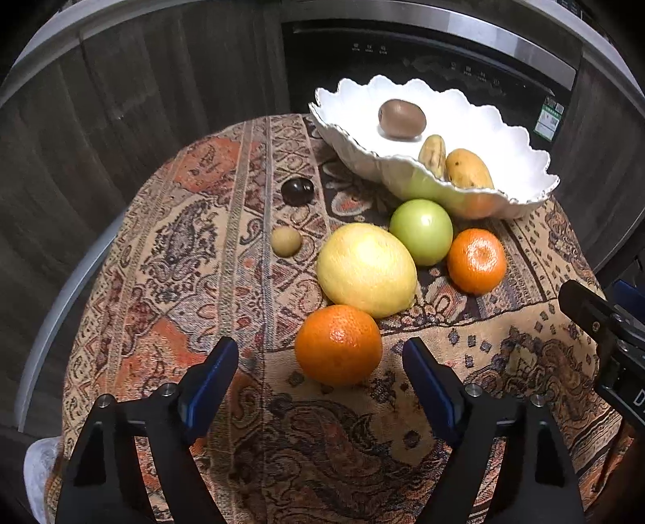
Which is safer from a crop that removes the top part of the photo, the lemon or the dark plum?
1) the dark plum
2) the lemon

2

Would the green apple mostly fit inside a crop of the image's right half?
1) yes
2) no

1

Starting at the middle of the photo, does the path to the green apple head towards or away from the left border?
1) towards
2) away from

2

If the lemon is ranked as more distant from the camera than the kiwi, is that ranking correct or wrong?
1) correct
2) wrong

2

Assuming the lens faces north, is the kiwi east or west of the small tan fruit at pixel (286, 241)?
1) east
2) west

1

